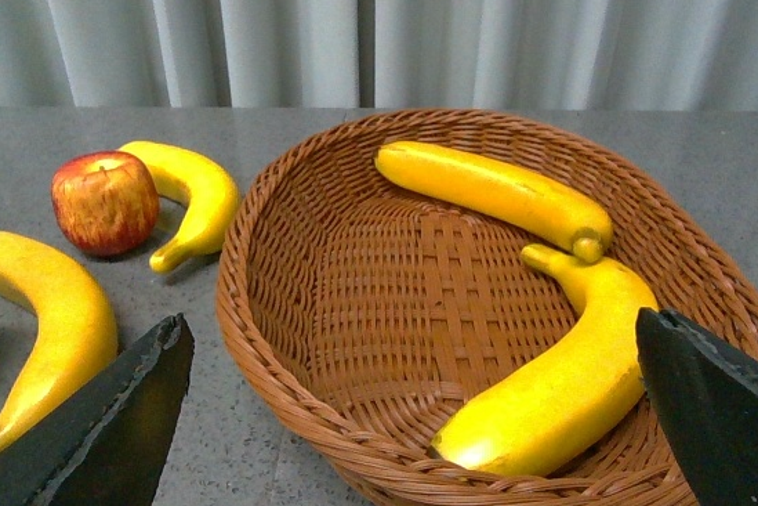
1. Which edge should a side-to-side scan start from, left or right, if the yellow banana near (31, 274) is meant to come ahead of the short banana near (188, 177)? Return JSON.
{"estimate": "left"}
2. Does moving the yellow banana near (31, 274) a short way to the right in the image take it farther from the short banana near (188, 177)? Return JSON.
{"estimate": "no"}
